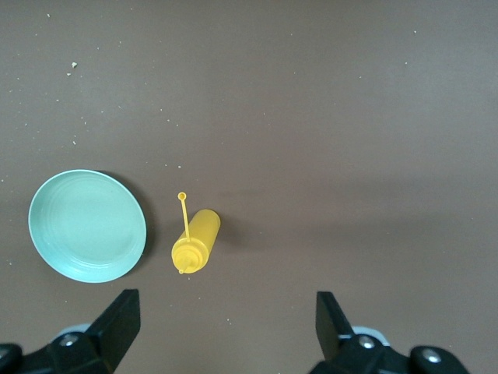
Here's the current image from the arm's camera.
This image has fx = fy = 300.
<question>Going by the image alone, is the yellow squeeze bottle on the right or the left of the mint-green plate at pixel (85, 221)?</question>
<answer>right</answer>
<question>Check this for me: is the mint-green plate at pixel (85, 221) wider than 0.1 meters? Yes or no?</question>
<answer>yes</answer>
